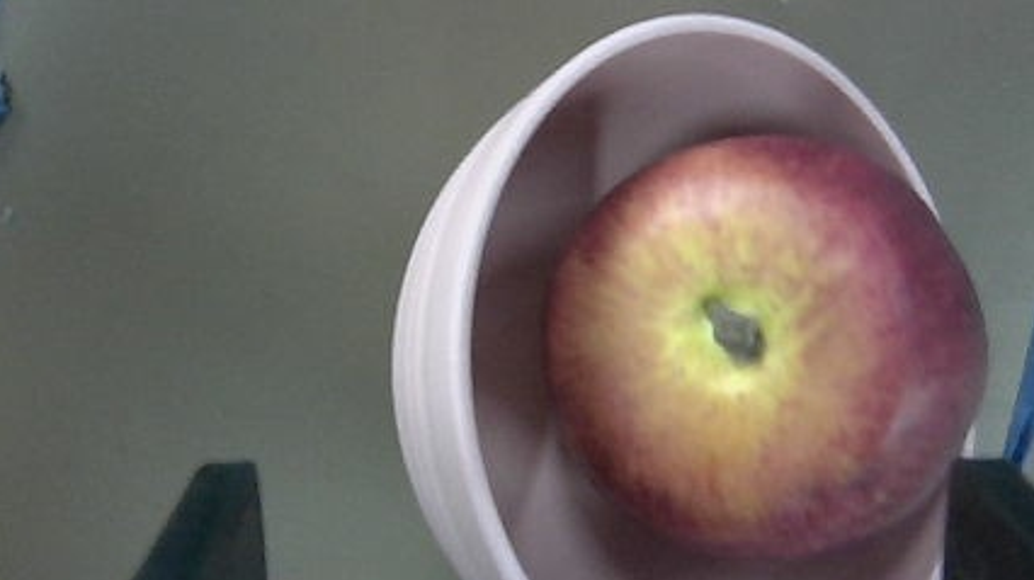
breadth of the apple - 2.9 inches
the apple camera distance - 7.5 inches
